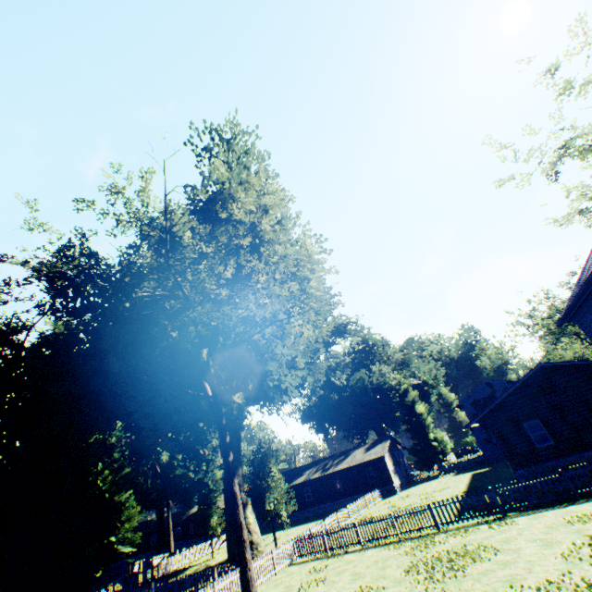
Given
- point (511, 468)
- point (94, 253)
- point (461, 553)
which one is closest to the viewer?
point (461, 553)

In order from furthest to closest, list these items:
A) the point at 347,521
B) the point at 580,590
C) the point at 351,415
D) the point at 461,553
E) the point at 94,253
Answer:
the point at 351,415
the point at 347,521
the point at 94,253
the point at 461,553
the point at 580,590

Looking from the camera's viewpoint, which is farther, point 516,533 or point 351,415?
point 351,415

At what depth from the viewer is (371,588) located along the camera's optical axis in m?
11.9

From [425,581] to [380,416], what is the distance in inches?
1834

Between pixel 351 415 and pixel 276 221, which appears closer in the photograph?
pixel 276 221

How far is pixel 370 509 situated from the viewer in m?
31.9

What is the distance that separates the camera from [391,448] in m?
43.4

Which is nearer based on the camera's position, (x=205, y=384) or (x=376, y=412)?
(x=205, y=384)

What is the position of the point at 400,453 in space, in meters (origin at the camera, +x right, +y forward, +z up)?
(16.00, 45.50, -24.24)

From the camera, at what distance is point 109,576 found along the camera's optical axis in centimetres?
4416

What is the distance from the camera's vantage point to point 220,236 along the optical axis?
1288cm

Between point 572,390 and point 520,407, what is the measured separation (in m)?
3.26

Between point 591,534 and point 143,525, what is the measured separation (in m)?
81.4

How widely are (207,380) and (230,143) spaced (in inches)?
830

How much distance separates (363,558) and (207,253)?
18.1 meters

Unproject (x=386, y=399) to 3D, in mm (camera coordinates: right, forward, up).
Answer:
(16025, 52594, -18326)

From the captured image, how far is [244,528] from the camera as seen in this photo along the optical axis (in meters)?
13.1

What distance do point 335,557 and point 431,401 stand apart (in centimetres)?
5299

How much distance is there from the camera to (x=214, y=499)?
35594mm

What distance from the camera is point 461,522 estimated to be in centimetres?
1695

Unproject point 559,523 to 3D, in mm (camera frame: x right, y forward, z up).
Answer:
(11072, 12453, -9554)

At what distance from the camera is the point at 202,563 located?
31.7 meters
